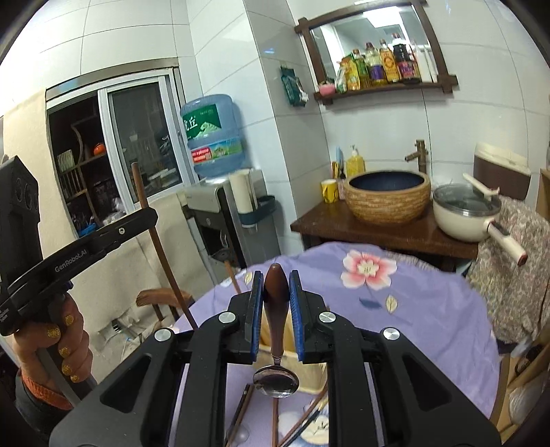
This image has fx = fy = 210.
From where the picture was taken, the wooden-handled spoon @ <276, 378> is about 9 cm away.
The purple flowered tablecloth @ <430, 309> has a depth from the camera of 33 cm.
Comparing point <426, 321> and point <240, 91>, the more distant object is point <240, 91>.
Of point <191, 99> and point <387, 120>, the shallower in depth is point <387, 120>.
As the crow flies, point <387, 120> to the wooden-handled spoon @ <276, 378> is 112 cm.
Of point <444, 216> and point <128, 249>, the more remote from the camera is point <128, 249>.
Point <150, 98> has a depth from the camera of 91 cm.
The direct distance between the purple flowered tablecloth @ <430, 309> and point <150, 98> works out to 149 cm.
